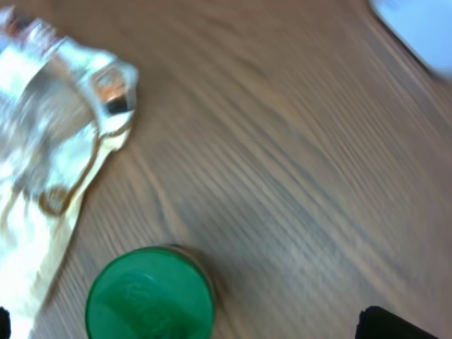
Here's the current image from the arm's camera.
The side offset from the fingertips to the green-lidded jar works out to 2.0 centimeters to the left.
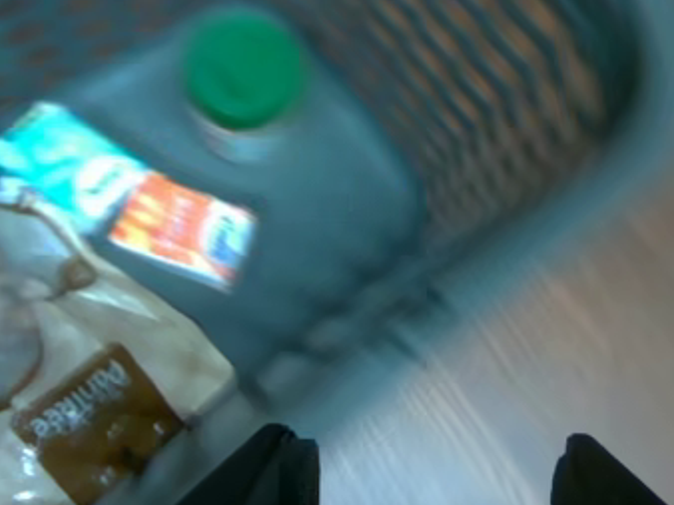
The side offset from the fingertips to the green-lidded jar works out to 10.6 centimeters to the left.
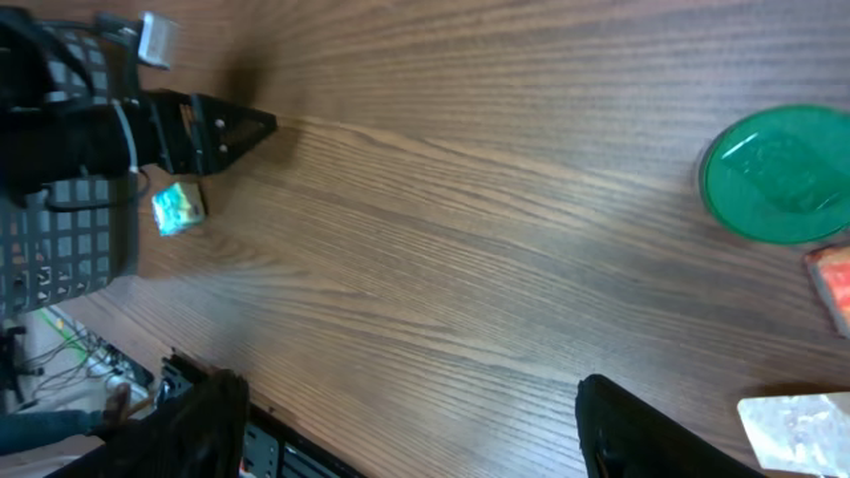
The side offset from the fingertips to the green-lidded jar works out to 16.6 centimeters to the right.
